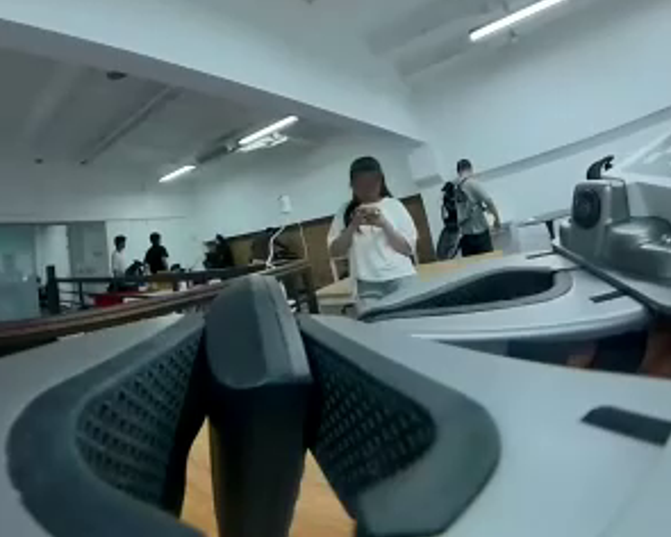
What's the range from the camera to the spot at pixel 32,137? Approximately 3.92m.
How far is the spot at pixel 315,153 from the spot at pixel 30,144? Approximately 5.20m.
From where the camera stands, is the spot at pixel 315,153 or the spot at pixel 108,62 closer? The spot at pixel 108,62.
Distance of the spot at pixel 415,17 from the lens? Approximately 3.91m.
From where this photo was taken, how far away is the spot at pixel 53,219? Approximately 4.73m.
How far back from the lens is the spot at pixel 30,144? Approximately 4.14m.
